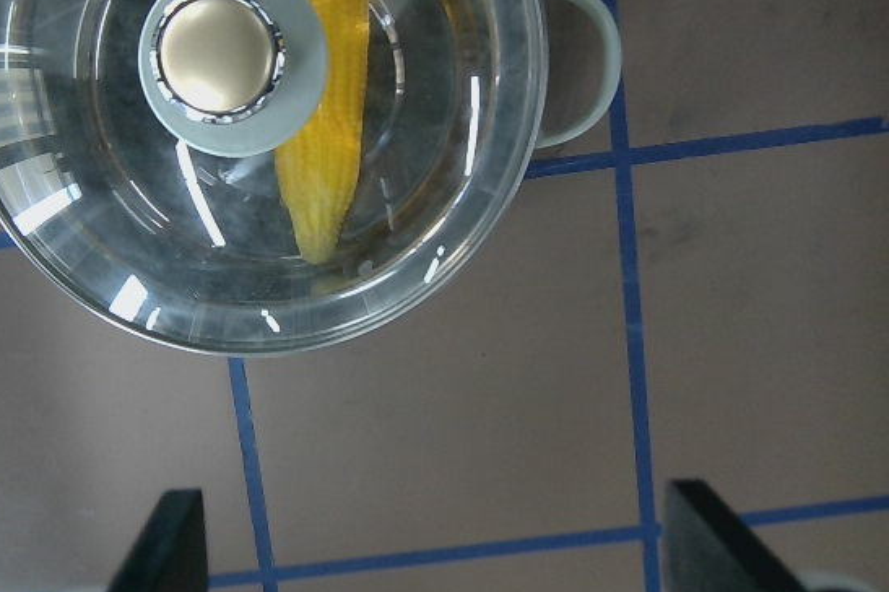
Query: alignment move for the lid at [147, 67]?
Result: Left 9.2 cm, up 10.3 cm.
Query: what's the forward distance to the lid from the fingertips along the gripper's axis
Result: Roughly 11.5 cm.
